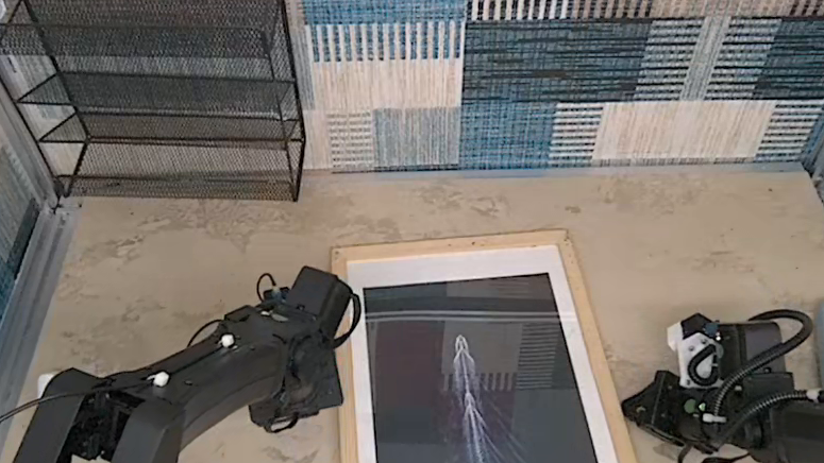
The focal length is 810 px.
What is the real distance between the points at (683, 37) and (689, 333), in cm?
43.3
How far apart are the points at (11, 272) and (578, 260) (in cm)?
81.4
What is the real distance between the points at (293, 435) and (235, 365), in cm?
36.5
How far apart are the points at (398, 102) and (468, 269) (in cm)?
26.8
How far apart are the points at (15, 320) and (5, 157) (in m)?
0.235
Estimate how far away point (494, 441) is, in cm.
94.2
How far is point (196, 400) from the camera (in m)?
0.568
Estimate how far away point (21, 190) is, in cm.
120.4
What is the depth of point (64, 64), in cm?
110.7
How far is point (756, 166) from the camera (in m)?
1.277
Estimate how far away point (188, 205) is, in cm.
120.5
